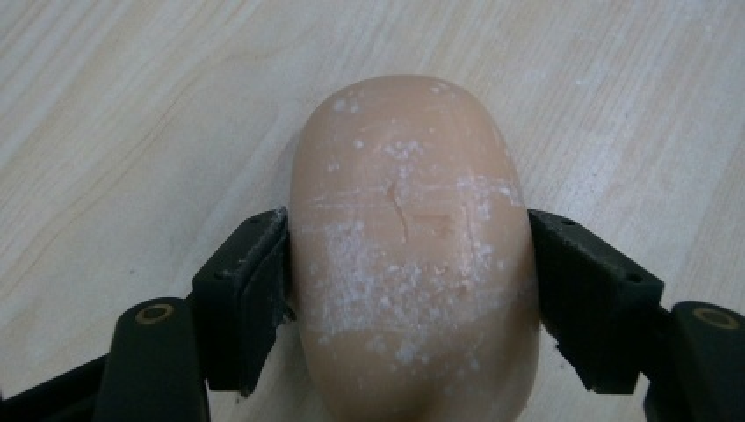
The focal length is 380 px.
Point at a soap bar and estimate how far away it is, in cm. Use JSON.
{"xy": [415, 291], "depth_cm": 7.1}
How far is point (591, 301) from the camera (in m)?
0.070
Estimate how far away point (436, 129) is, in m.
0.080
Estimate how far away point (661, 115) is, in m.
0.114
